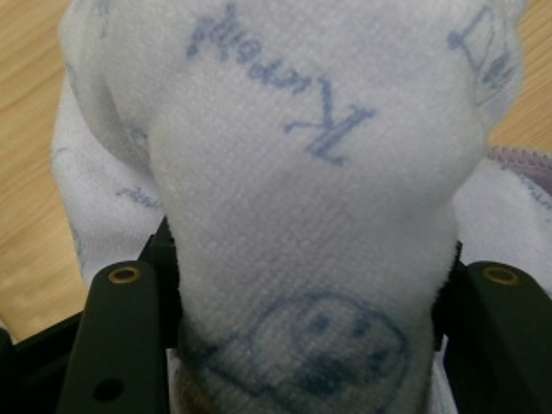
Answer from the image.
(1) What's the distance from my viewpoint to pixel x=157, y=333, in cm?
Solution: Approx. 5.9 cm
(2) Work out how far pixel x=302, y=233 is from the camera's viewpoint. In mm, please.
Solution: Approx. 63 mm
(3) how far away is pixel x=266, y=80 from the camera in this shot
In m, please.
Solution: Approx. 0.060 m
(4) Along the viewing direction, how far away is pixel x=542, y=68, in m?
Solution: Approx. 0.231 m
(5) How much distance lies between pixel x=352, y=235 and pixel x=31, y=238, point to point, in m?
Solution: Approx. 0.207 m
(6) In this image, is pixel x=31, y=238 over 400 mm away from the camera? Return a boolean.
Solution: False
